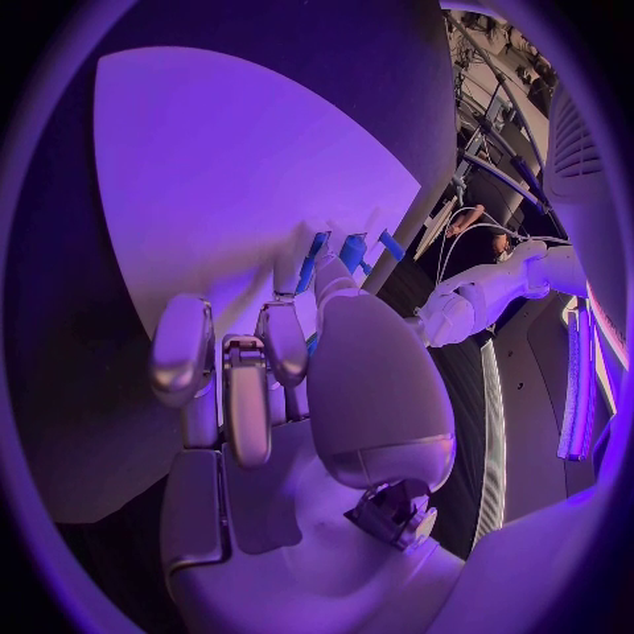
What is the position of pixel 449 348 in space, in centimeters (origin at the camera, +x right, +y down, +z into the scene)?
(151.5, 28.1, 159.9)

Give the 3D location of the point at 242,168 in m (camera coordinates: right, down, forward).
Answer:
(-0.031, -0.053, 0.065)

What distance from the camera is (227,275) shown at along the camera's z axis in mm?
99

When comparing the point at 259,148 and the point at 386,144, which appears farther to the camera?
the point at 386,144

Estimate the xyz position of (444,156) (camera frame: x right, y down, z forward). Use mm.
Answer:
(277, -268, 252)

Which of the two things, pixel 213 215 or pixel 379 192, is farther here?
pixel 379 192

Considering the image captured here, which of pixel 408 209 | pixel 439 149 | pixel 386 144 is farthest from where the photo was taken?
pixel 408 209

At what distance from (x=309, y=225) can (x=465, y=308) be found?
35.0 cm

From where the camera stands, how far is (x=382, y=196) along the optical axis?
0.581ft

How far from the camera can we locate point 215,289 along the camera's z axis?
0.321 feet

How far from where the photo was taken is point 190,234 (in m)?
0.066

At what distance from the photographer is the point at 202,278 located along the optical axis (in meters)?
0.086

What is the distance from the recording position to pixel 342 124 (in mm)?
82

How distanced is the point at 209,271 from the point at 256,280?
0.040 m

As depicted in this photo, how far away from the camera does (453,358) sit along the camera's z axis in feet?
5.097

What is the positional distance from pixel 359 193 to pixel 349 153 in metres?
0.045

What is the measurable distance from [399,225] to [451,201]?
4.273 ft

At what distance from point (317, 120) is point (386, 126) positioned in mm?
78

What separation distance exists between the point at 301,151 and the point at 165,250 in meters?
0.078

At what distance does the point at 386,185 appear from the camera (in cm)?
16.6

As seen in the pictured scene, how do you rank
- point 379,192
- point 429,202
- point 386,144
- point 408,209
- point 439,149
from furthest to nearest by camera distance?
1. point 429,202
2. point 408,209
3. point 439,149
4. point 379,192
5. point 386,144

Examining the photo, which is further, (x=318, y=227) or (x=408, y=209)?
(x=408, y=209)

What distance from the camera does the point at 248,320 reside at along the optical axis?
0.145 meters
